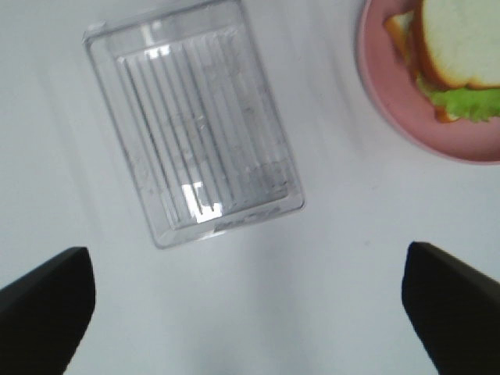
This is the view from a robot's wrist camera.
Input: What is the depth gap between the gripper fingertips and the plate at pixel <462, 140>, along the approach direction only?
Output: About 24.0 centimetres
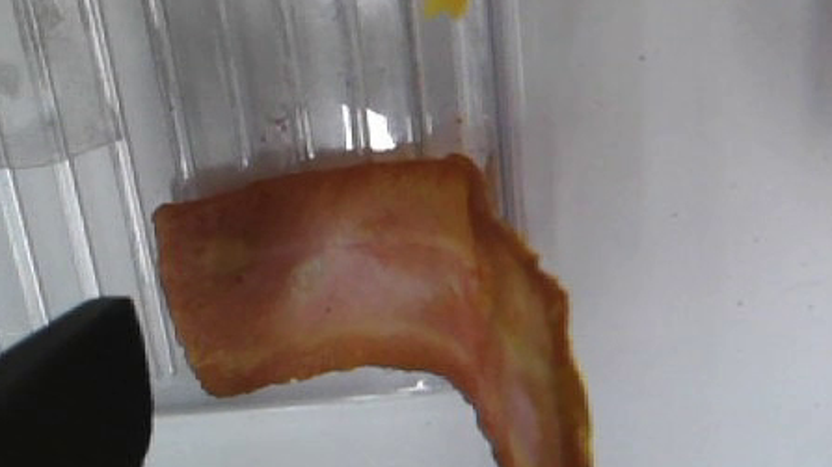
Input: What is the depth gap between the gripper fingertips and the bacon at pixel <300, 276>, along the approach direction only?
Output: About 4.9 centimetres
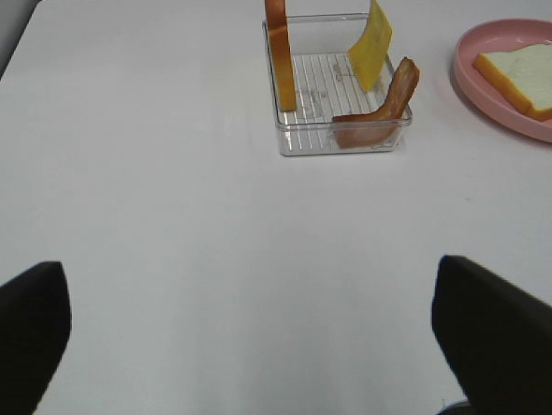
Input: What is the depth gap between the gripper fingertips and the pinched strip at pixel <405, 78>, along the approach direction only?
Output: About 35.9 centimetres
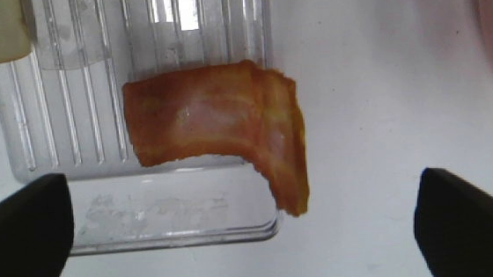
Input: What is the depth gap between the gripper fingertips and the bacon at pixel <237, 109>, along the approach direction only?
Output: About 7.5 centimetres
